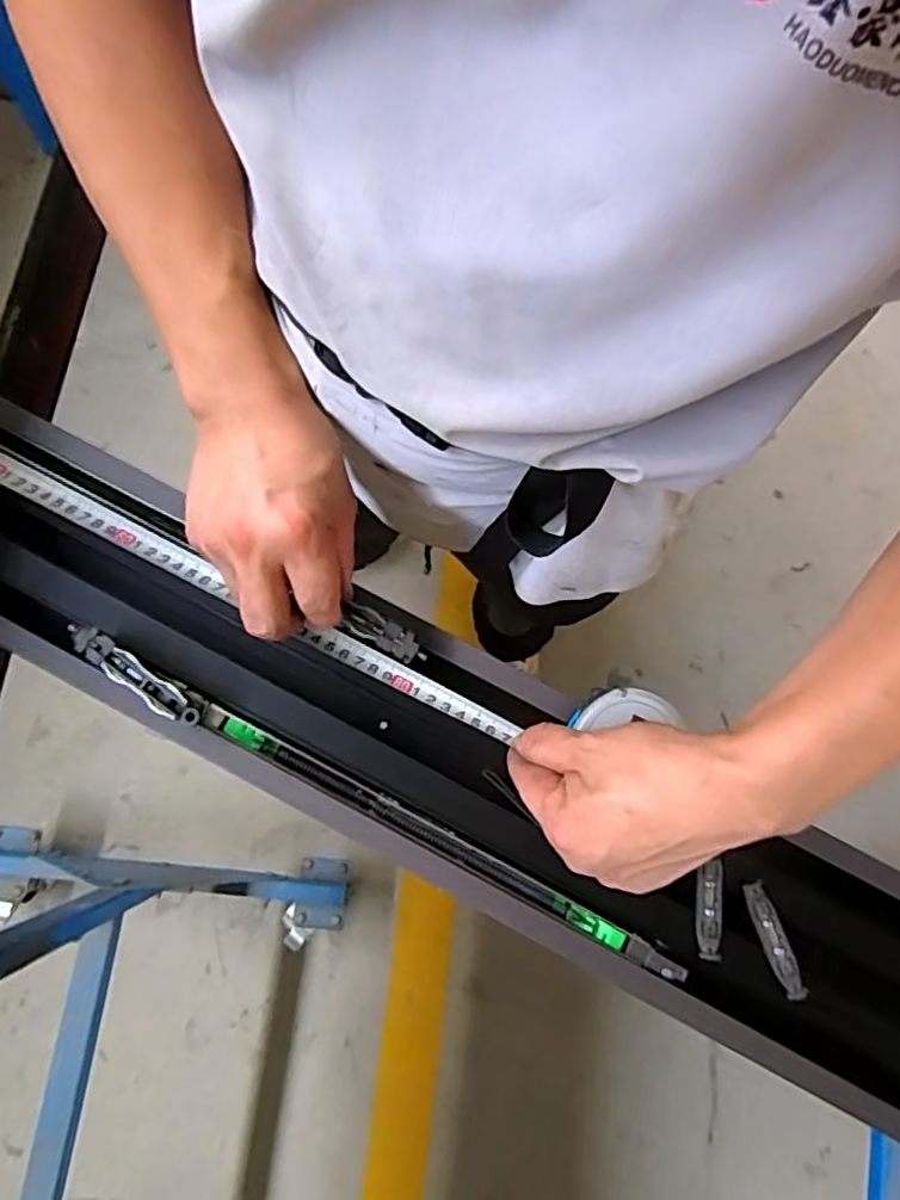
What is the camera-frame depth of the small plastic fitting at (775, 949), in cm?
40.8
